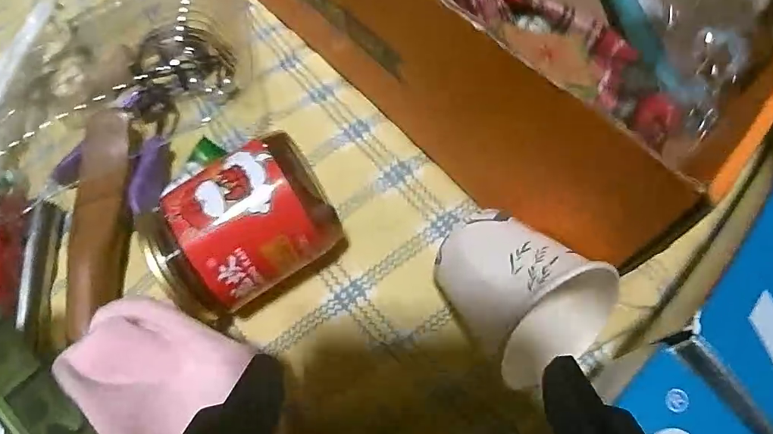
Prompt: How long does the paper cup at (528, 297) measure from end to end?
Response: Best guess, 60 mm.

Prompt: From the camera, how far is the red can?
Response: It's roughly 139 mm from the lens.

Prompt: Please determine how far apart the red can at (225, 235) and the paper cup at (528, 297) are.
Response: The distance is about 94 mm.

